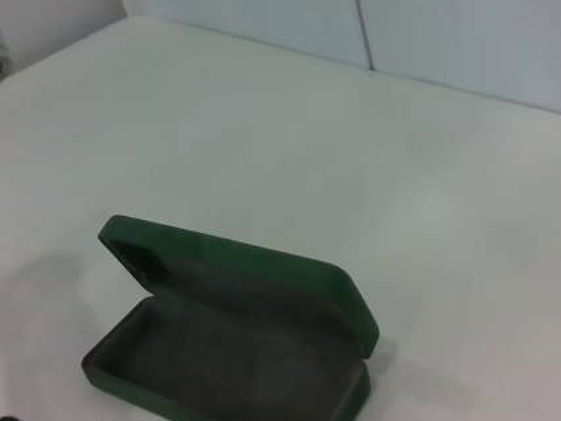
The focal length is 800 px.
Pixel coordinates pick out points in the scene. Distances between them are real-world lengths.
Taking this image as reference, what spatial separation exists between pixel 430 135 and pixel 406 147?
0.022 meters

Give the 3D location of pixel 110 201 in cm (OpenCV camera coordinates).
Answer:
(-13.6, -0.7, 64.0)

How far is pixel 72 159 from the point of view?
713 mm

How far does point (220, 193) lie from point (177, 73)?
24.8 cm

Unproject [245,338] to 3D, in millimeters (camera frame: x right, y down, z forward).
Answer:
(-20, 73, 458)

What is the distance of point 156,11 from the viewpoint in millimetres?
953

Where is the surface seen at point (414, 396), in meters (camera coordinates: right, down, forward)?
(0.068, 0.095, 0.414)

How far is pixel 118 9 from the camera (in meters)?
1.010

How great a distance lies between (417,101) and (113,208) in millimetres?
259

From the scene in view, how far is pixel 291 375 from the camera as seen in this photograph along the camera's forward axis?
1.407 feet

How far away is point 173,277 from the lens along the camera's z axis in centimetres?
45.9

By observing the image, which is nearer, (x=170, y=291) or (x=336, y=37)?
(x=170, y=291)

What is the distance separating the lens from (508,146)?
22.36 inches

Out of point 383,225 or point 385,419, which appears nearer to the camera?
point 385,419

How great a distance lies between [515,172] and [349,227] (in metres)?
0.117

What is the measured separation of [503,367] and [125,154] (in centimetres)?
40.1

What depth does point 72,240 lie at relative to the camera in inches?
23.90

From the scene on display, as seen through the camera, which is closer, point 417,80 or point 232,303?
point 232,303

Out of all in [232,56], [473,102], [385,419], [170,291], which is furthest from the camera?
[232,56]

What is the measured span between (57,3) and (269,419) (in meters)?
0.692

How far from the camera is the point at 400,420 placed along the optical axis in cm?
40.4

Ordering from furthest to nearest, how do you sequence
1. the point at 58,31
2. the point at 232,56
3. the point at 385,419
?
the point at 58,31 → the point at 232,56 → the point at 385,419

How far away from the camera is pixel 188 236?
0.423 m
